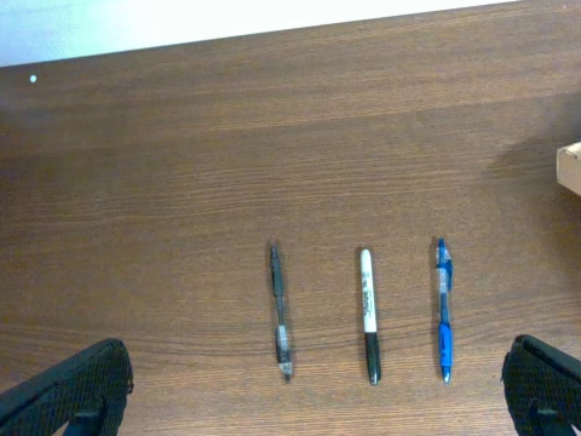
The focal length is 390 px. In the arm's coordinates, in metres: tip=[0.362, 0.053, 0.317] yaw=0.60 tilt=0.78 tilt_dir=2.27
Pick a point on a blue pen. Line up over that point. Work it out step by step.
Blue pen: at (444, 267)
Spot straight below the gripper: (349, 350)
Offset right in the image ≈ 0.101 m
Offset up in the image ≈ 0.084 m
Image right, in the arm's axes = (cos(yaw), sin(yaw)) = (cos(0.60), sin(0.60)) = (0.825, 0.565)
Image up, in the arm's axes = (-sin(yaw), cos(yaw)) = (-0.565, 0.825)
Move = offset right × image right + offset up × image up = 0.101 × (0.825, 0.565) + 0.084 × (-0.565, 0.825) = (0.036, 0.126) m
New position = tip + move = (0.362, 0.053) + (0.036, 0.126) = (0.398, 0.179) m
Length of the move = √(0.036² + 0.126²) = 0.131 m
Already lined up (within 0.02 m)? 0.131 ≥ 0.02, so no
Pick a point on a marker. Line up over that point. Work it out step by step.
Marker: at (366, 265)
Spot straight below the gripper: (349, 350)
Offset right in the image ≈ 0.019 m
Offset up in the image ≈ 0.086 m
Image right, in the arm's axes = (cos(yaw), sin(yaw)) = (cos(0.60), sin(0.60)) = (0.825, 0.565)
Image up, in the arm's axes = (-sin(yaw), cos(yaw)) = (-0.565, 0.825)
Move = offset right × image right + offset up × image up = 0.019 × (0.825, 0.565) + 0.086 × (-0.565, 0.825) = (-0.033, 0.082) m
New position = tip + move = (0.362, 0.053) + (-0.033, 0.082) = (0.329, 0.135) m
Length of the move = √((-0.033)² + 0.082²) = 0.088 m
Already lined up (within 0.02 m)? 0.088 ≥ 0.02, so no
